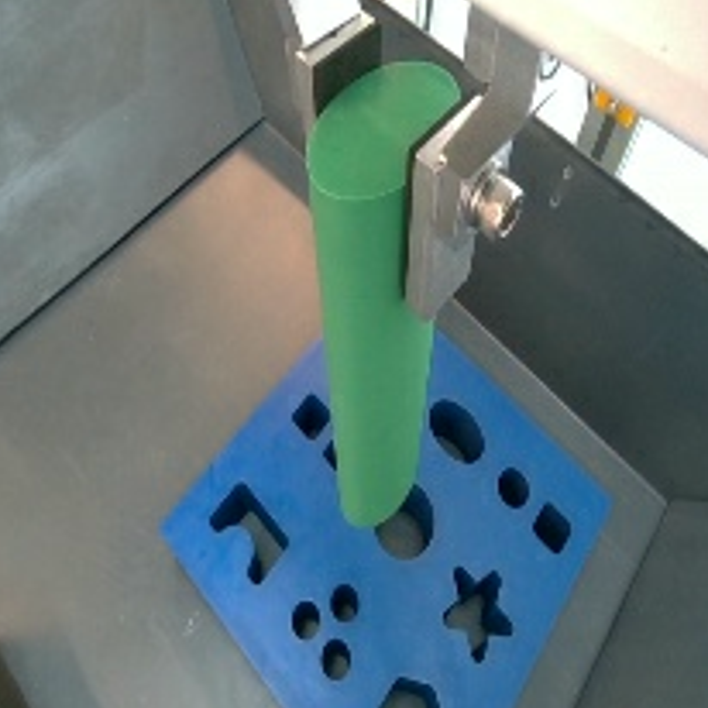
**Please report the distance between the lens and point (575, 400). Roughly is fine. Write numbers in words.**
Four hundred sixty-two millimetres.

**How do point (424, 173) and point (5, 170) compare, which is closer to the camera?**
Point (424, 173).

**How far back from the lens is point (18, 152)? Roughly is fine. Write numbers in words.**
Four hundred seventy-three millimetres.

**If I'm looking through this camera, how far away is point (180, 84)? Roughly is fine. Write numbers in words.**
Five hundred forty-four millimetres.

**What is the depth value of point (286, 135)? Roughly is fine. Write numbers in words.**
Five hundred eighty-one millimetres.

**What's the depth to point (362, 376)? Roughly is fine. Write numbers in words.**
One hundred fifty-eight millimetres.

